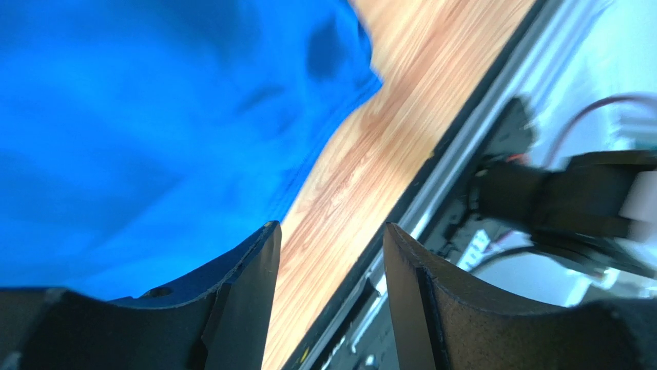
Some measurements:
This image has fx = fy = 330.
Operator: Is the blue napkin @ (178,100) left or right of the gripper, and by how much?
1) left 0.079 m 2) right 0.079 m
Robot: 1) left 0.079 m
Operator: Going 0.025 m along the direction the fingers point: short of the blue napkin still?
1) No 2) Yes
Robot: 2) Yes
